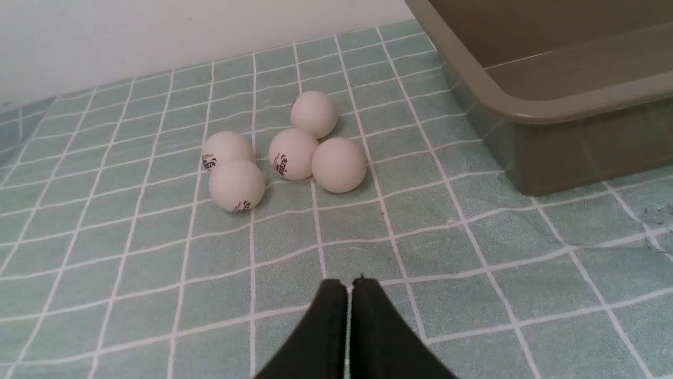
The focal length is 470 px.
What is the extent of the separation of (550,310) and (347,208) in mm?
141

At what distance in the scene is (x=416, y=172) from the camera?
0.34 m

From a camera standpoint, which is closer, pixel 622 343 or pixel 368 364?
pixel 368 364

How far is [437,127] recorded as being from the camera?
38.1 cm

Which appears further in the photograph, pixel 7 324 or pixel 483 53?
pixel 483 53

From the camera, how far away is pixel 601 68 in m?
0.40

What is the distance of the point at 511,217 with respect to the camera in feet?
0.98

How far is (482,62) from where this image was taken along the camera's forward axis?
0.43 m

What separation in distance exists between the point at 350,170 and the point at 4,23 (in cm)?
41.0

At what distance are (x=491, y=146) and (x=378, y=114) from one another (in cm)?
10.8

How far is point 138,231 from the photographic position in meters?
0.35

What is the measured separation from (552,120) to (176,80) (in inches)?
16.11

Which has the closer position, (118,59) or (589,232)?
(589,232)

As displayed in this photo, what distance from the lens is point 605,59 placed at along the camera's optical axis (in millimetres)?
411

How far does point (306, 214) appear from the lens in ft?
1.09

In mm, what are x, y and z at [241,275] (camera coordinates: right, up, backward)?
(-61, -50, -299)

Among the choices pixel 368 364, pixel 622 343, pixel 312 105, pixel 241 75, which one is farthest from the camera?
pixel 241 75

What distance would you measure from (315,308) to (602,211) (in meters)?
0.25

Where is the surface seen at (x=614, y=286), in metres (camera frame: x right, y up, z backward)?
(0.145, -0.048, -0.251)

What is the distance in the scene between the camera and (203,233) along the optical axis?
1.095 ft

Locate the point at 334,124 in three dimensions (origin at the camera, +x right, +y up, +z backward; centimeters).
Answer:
(-0.4, 5.9, -39.6)

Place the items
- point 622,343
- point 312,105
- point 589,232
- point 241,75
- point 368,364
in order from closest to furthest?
point 368,364
point 622,343
point 589,232
point 312,105
point 241,75

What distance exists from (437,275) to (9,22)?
19.45 inches
